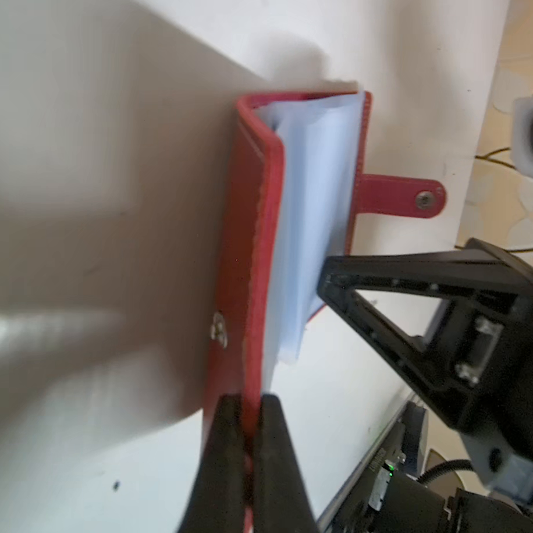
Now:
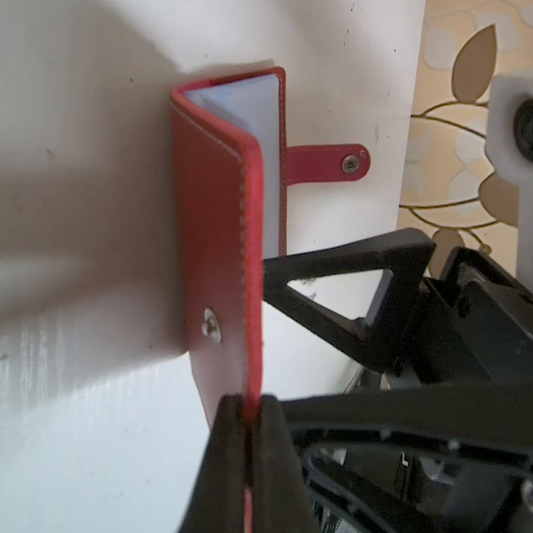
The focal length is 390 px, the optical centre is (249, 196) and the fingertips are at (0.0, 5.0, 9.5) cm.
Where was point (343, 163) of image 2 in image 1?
[417, 198]
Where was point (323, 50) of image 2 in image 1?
[410, 86]
